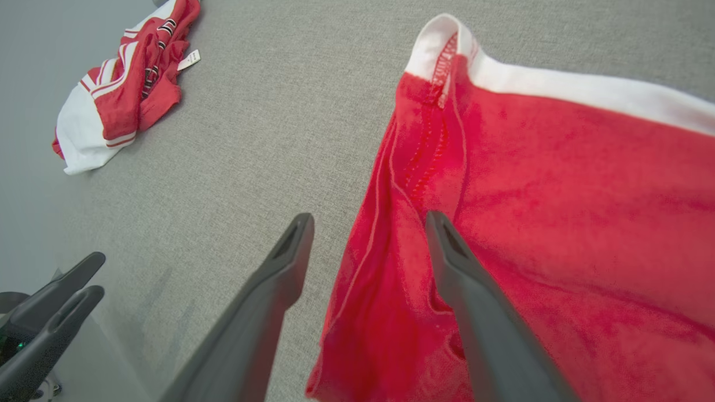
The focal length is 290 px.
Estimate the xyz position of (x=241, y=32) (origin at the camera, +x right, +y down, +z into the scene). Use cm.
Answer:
(-13.7, -19.8, 32.9)

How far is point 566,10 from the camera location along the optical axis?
0.194 meters

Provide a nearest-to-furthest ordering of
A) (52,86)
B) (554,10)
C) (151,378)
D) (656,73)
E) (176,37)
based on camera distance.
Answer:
(656,73) → (554,10) → (151,378) → (176,37) → (52,86)

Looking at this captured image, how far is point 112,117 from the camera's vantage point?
302 mm

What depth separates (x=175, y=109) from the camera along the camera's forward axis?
12.75 inches

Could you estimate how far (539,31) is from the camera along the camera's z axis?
0.635ft

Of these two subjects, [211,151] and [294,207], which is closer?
[294,207]

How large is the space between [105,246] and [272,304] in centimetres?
35.7

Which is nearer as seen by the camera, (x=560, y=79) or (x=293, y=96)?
(x=560, y=79)

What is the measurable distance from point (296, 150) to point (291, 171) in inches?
0.75

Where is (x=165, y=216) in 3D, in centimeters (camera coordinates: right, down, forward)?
(-18.7, 1.5, 27.5)

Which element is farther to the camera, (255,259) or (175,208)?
(175,208)

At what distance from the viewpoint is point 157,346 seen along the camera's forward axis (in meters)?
0.244

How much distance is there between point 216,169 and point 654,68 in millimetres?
326

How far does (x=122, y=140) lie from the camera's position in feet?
1.046

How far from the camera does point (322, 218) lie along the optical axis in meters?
0.202

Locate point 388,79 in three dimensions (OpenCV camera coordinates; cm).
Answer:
(2.4, -9.4, 22.1)

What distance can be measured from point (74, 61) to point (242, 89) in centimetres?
84.8

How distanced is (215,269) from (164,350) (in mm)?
88

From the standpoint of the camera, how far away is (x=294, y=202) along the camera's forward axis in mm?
216

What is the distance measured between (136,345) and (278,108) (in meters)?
0.256

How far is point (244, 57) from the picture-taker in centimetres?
30.4

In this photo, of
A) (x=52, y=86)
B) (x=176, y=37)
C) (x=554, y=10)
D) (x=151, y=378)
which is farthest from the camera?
(x=52, y=86)
